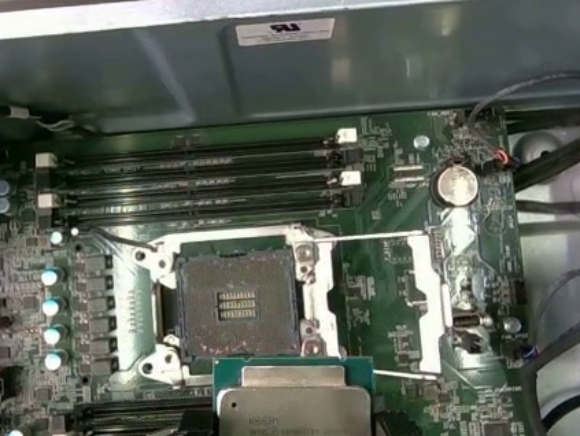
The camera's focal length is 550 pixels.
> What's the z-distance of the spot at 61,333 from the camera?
26.2 centimeters
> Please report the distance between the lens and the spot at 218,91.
22.0 centimeters
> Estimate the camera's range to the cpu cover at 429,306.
27.5 centimeters
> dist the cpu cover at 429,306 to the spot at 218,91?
14.8 centimeters
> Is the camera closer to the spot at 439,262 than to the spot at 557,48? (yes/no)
No
